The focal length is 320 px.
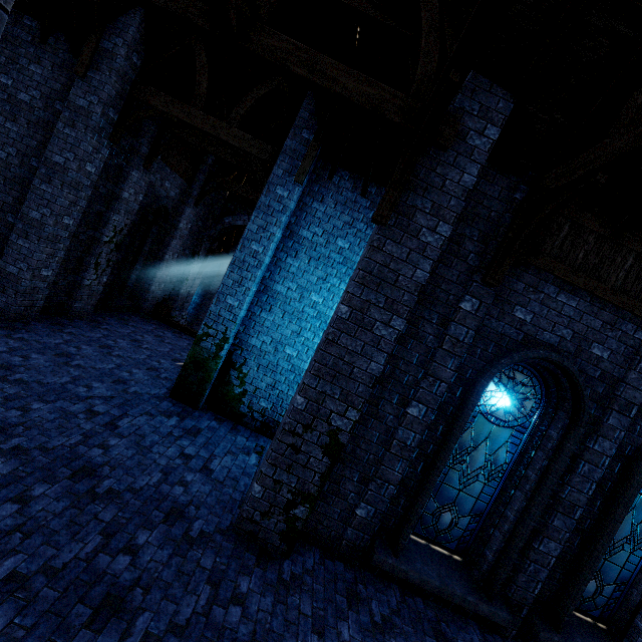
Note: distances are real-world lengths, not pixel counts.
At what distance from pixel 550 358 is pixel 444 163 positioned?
3446 mm

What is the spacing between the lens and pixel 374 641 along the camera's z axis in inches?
173

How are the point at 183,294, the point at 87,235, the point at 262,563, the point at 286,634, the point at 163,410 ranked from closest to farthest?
the point at 286,634 → the point at 262,563 → the point at 163,410 → the point at 87,235 → the point at 183,294

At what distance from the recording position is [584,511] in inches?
216

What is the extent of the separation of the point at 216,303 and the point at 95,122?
5313 millimetres

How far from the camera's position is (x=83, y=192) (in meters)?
8.48

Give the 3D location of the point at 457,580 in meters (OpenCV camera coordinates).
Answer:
(2.31, 4.38, 5.42)

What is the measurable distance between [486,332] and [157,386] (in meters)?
7.86

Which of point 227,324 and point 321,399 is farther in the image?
point 227,324

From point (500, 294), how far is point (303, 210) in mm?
5074

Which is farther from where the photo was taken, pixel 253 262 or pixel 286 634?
pixel 253 262

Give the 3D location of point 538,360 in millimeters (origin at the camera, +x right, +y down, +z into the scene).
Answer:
(3581, 653, 5293)

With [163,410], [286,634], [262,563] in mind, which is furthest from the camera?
[163,410]

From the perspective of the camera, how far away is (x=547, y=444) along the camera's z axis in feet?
17.8

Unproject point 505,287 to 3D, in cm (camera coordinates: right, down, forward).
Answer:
(304, -55, 529)

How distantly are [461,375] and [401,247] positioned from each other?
2398 millimetres

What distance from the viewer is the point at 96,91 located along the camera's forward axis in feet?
25.6

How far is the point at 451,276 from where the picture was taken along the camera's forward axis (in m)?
5.29

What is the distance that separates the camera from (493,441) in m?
5.83

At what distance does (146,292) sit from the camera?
45.2ft

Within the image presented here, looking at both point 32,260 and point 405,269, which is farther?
point 32,260

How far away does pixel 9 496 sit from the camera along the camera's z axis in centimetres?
401

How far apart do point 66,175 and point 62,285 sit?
3375mm
